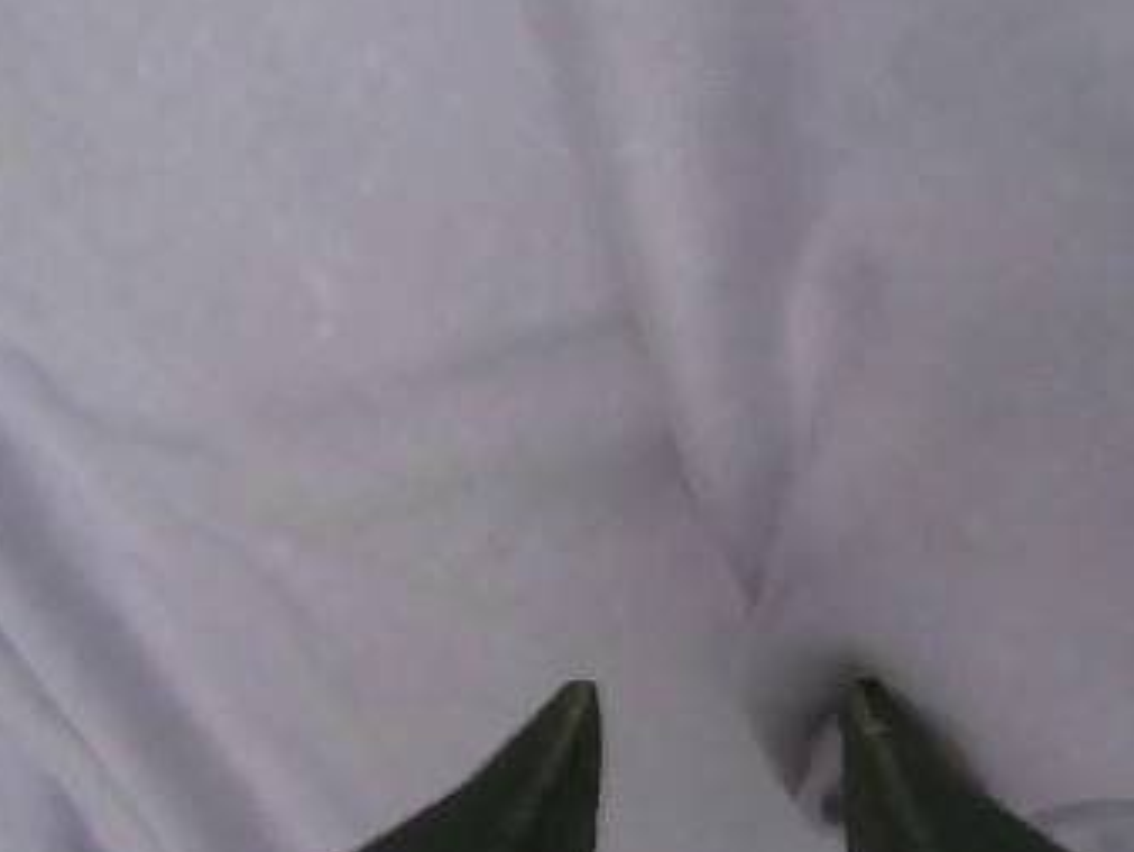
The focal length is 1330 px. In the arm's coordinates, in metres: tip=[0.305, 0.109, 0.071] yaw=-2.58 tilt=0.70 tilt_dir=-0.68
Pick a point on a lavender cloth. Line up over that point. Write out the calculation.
Lavender cloth: at (1102, 230)
Spot straight below the gripper: (797, 618)
Error right in the picture: about 0.038 m
Error up in the picture: about 0.054 m
Picture right, in the arm's axes = (cos(yaw), sin(yaw)) = (cos(-2.58), sin(-2.58)) = (-0.846, -0.533)
Picture up, in the arm's axes = (-sin(yaw), cos(yaw)) = (0.533, -0.846)
Move = error right * picture right + error up * picture up = 0.038 * (-0.846, -0.533) + 0.054 * (0.533, -0.846) = (-0.003, -0.066) m
Goal = tip + move = (0.305, 0.109) + (-0.003, -0.066) = (0.302, 0.043) m
Distance to move = sqrt((-0.003)^2 + (-0.066)^2) = 0.066 m
Lined up to begin with (within 0.02 m)? 0.066 >= 0.02, so no
